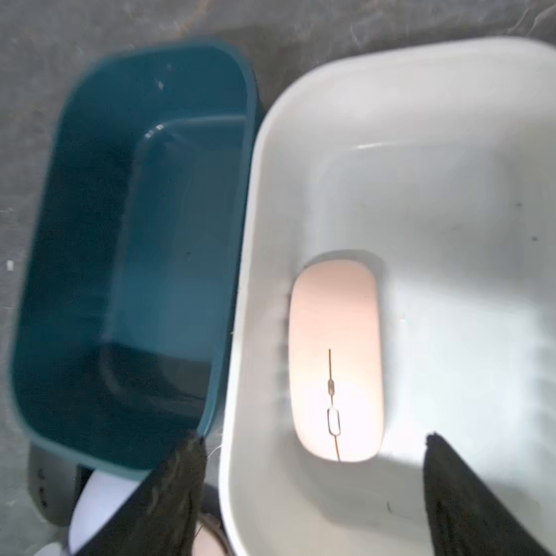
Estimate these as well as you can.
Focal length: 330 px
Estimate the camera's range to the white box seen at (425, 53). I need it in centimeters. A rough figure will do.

15

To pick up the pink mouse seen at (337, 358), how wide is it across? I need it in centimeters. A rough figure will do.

5

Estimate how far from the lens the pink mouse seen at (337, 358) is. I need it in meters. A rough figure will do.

0.18

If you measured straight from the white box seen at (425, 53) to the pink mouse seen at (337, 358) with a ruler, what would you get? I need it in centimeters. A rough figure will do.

15

